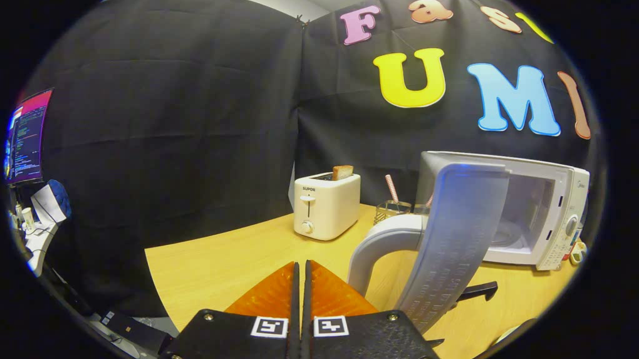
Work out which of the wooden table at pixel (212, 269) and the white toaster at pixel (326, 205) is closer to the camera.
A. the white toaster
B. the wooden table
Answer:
B.
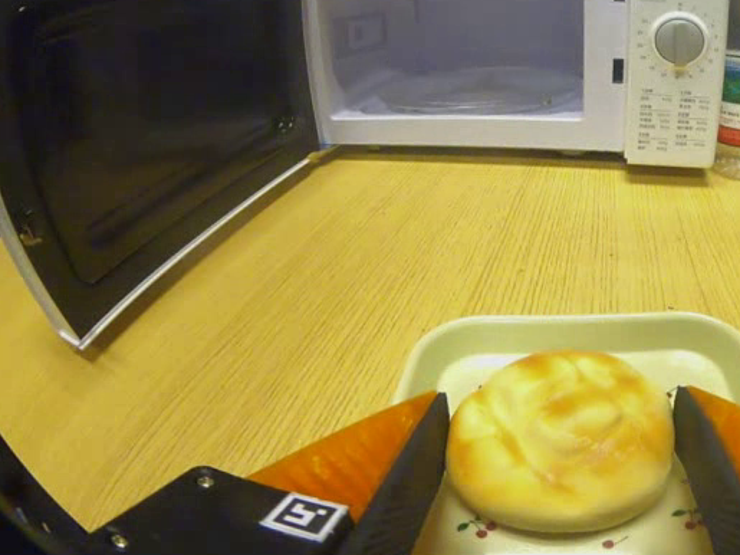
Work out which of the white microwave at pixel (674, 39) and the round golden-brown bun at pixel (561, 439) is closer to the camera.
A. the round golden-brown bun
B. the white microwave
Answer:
A.
